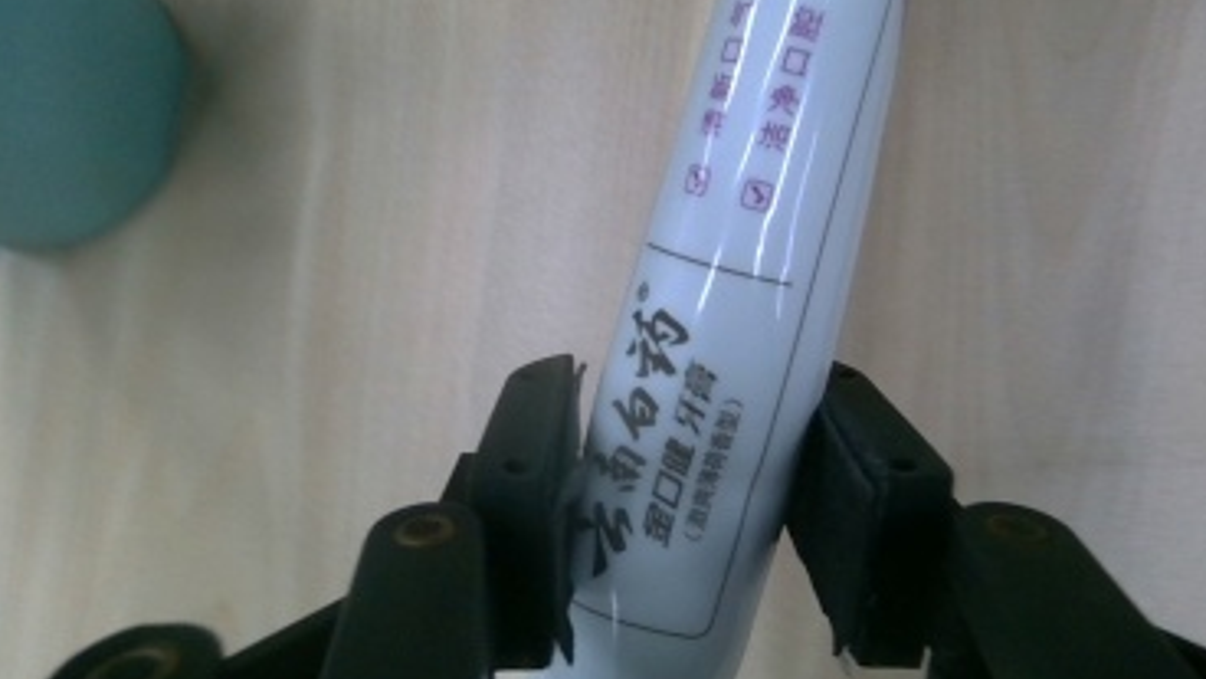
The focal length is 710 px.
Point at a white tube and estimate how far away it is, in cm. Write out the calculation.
Position in the image: (716, 369)
Endpoints: (617, 337), (818, 399)
Size in the image = √((818 - 617)² + (399 - 337)²) = 210 px
Physical size ≈ 2.5 cm
Distance from the camera = focal length × physical size / size in the image = 710 × 2.5 / 210 = 8.5 cm
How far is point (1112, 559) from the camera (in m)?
0.138
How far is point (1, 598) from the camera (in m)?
0.165
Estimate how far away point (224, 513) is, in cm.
16.0
